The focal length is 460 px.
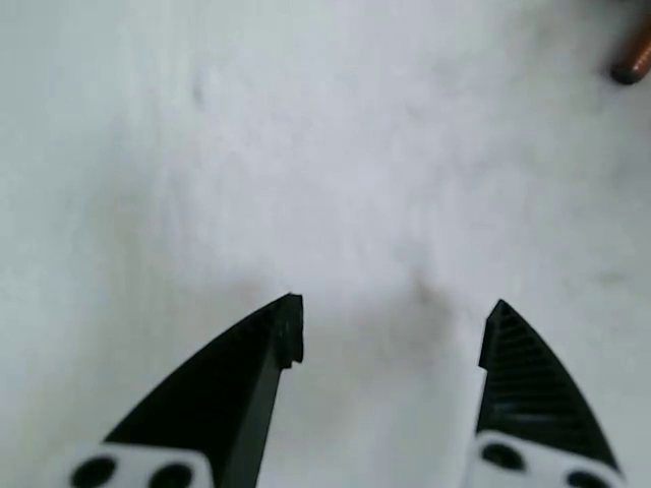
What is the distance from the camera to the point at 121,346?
0.161 metres

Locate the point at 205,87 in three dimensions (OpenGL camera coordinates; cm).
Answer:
(-4.6, 5.9, -17.5)

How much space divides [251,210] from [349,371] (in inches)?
2.51

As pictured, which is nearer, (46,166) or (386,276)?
(386,276)

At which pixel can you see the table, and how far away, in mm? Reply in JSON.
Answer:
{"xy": [306, 153], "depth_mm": 161}

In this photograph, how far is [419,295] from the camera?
0.470ft

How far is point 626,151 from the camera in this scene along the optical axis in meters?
0.140

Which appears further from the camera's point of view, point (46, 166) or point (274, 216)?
point (46, 166)

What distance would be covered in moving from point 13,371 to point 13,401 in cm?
1.0

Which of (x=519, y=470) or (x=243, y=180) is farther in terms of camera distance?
(x=243, y=180)

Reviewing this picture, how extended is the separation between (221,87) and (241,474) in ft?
0.450

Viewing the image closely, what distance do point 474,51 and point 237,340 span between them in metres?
0.123

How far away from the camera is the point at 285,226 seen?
0.157 metres

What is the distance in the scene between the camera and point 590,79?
0.481ft

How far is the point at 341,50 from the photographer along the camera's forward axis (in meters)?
0.167

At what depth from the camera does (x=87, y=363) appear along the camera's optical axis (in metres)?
0.162

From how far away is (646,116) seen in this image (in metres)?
0.141

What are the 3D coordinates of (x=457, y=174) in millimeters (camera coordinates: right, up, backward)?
(43, 22, -149)
